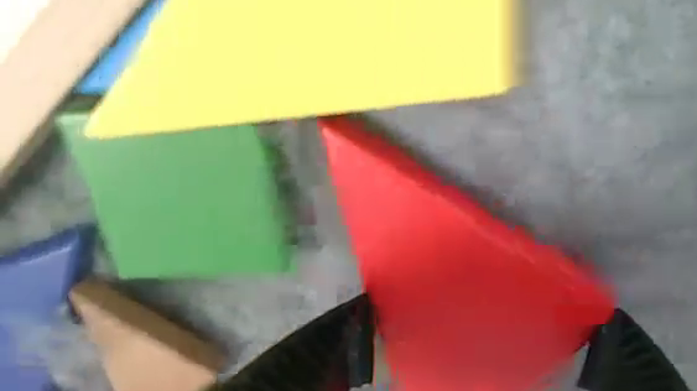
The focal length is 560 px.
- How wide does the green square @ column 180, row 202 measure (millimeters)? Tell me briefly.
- Just about 36 mm.
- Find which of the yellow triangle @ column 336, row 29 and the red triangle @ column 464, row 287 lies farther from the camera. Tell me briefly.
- The red triangle lies farther out.
